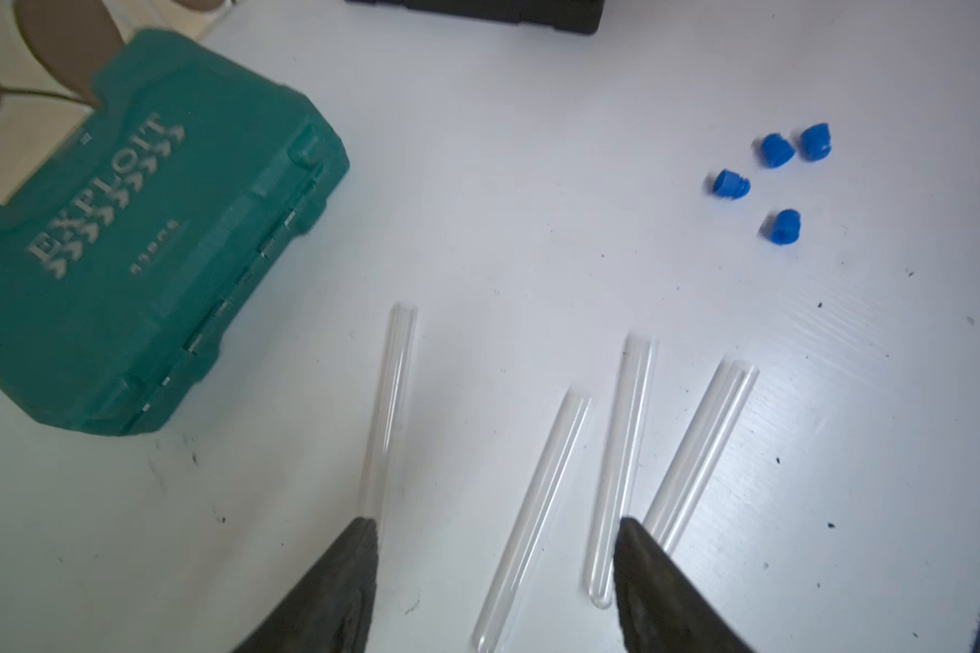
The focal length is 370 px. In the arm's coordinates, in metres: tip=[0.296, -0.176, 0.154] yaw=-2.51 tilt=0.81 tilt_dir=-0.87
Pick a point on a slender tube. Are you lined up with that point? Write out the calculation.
Slender tube: at (637, 355)
Going straight down, the gripper lands at: (513, 497)
Offset right in the image ~ 0.084 m
Offset up in the image ~ 0.081 m
Image right, in the arm's axes = (cos(yaw), sin(yaw)) = (cos(-2.51), sin(-2.51)) = (-0.807, -0.590)
Image up, in the arm's axes = (-sin(yaw), cos(yaw)) = (0.590, -0.807)
Move = offset right * image right + offset up * image up = 0.084 * (-0.807, -0.590) + 0.081 * (0.590, -0.807) = (-0.020, -0.115) m
Goal = tip + move = (0.296, -0.176) + (-0.020, -0.115) = (0.276, -0.291) m
Length of the move = sqrt((-0.020)**2 + (-0.115)**2) = 0.117 m
Lined up (within 0.02 m)? 0.117 >= 0.02, so no
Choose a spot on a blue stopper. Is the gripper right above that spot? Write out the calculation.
Blue stopper: at (729, 186)
Going straight down, the gripper lands at: (513, 497)
Offset right in the image ~ 0.157 m
Offset up in the image ~ 0.191 m
Image right, in the arm's axes = (cos(yaw), sin(yaw)) = (cos(-2.51), sin(-2.51)) = (-0.807, -0.590)
Image up, in the arm's axes = (-sin(yaw), cos(yaw)) = (0.590, -0.807)
Move = offset right * image right + offset up * image up = 0.157 * (-0.807, -0.590) + 0.191 * (0.590, -0.807) = (-0.014, -0.247) m
Goal = tip + move = (0.296, -0.176) + (-0.014, -0.247) = (0.282, -0.423) m
Length of the move = sqrt((-0.014)**2 + (-0.247)**2) = 0.247 m
Lined up (within 0.02 m)? 0.247 >= 0.02, so no
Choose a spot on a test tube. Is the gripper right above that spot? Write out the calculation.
Test tube: at (729, 389)
Going straight down, the gripper lands at: (513, 497)
Offset right in the image ~ 0.138 m
Offset up in the image ~ 0.059 m
Image right, in the arm's axes = (cos(yaw), sin(yaw)) = (cos(-2.51), sin(-2.51)) = (-0.807, -0.590)
Image up, in the arm's axes = (-sin(yaw), cos(yaw)) = (0.590, -0.807)
Move = offset right * image right + offset up * image up = 0.138 * (-0.807, -0.590) + 0.059 * (0.590, -0.807) = (-0.077, -0.129) m
Goal = tip + move = (0.296, -0.176) + (-0.077, -0.129) = (0.219, -0.305) m
Length of the move = sqrt((-0.077)**2 + (-0.129)**2) = 0.150 m
Lined up (within 0.02 m)? 0.150 >= 0.02, so no
